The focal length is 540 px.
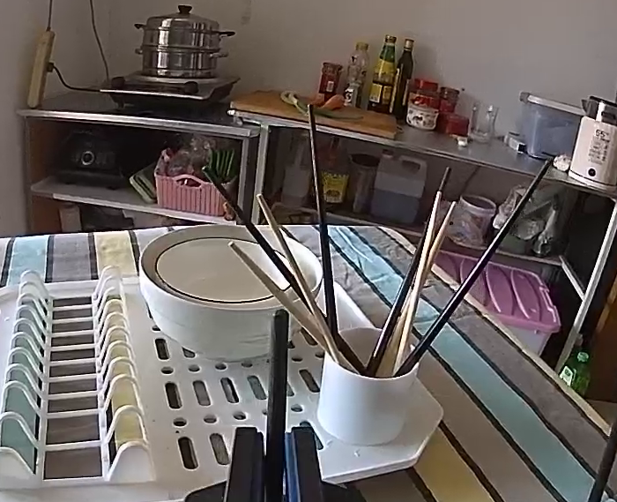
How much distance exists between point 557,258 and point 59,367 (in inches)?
65.11

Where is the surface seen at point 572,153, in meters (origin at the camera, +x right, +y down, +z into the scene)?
(0.802, -0.308, 1.495)

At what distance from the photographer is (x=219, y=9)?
1.729 m

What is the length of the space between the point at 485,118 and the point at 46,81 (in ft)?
4.548

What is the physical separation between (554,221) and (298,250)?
1445mm

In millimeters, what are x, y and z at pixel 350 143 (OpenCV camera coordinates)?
(137, -349, 1732)

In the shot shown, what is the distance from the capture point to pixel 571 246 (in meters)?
1.684

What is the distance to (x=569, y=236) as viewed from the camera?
169.6cm

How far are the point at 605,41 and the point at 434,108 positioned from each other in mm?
697

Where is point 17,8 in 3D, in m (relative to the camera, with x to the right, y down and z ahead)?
(-0.810, -0.715, 1.273)

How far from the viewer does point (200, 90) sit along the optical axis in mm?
1437

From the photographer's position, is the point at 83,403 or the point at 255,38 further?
the point at 255,38

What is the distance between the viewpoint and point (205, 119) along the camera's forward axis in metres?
1.401

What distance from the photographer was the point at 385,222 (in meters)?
1.765

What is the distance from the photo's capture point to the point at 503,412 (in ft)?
1.465

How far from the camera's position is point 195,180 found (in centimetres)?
147.1

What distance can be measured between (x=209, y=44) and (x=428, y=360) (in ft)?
4.281

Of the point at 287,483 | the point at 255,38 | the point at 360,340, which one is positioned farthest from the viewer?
the point at 255,38

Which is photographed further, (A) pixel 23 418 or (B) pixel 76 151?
(B) pixel 76 151

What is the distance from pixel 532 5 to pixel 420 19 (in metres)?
0.393

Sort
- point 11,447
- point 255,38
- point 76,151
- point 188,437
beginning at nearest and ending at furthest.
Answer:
point 11,447 < point 188,437 < point 76,151 < point 255,38

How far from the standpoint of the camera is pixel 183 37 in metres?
1.471

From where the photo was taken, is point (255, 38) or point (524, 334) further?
point (255, 38)
